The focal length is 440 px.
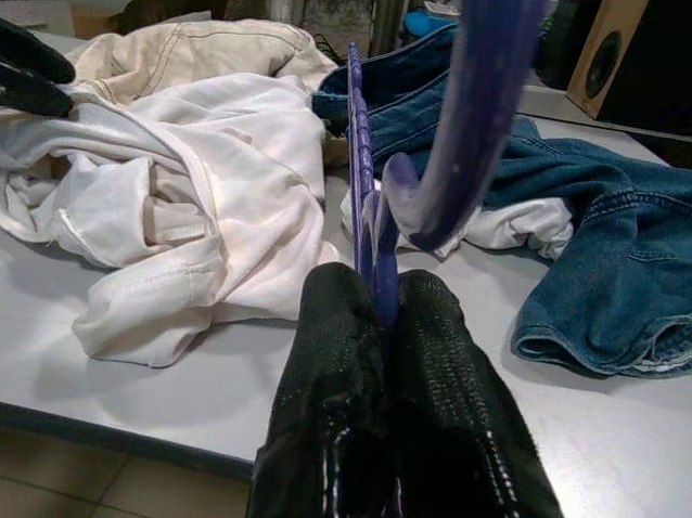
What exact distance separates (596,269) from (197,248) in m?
0.22

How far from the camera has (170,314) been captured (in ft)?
0.66

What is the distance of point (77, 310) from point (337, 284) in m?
0.20

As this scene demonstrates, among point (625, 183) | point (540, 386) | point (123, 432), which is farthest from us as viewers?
point (625, 183)

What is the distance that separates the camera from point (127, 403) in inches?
7.37

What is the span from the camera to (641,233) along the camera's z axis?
1.060 feet

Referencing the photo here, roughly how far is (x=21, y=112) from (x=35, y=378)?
17.6 cm

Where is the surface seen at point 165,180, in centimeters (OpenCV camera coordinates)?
(-10.7, -4.7, 25.9)

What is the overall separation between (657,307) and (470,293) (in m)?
0.10

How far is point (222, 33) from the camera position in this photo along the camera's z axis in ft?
1.48

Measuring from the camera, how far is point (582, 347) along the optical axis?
0.24 metres

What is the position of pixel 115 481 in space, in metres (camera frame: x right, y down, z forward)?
(-0.442, 0.428, 0.837)

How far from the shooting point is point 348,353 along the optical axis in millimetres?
62

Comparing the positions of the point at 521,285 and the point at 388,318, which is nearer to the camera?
the point at 388,318

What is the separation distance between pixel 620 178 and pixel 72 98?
0.35 metres

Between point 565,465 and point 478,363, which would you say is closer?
point 478,363

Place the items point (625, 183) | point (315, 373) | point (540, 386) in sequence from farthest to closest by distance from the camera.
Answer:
1. point (625, 183)
2. point (540, 386)
3. point (315, 373)

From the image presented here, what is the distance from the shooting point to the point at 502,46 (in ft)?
0.14

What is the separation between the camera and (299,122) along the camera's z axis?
32.9 cm

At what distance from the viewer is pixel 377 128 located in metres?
0.32

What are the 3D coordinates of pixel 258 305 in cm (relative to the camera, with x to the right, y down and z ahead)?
(-4.3, 2.3, 21.7)

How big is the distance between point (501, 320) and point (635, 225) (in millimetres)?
101
